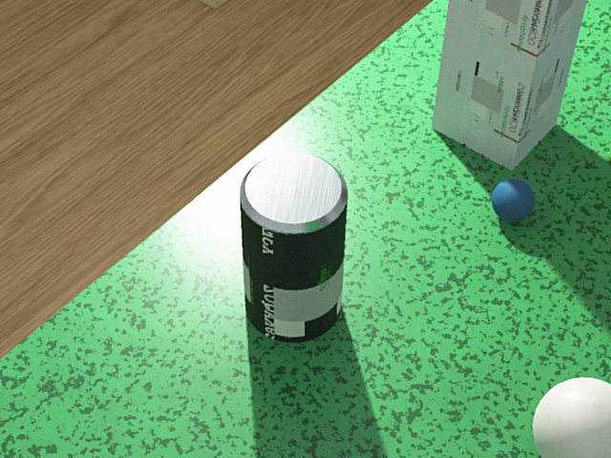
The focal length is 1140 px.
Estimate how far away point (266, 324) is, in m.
0.747
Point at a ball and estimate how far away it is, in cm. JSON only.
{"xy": [513, 199], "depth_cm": 80.8}
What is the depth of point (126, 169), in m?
1.995
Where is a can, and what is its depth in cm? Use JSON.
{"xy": [293, 245], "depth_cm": 67.6}
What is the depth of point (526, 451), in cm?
70.9
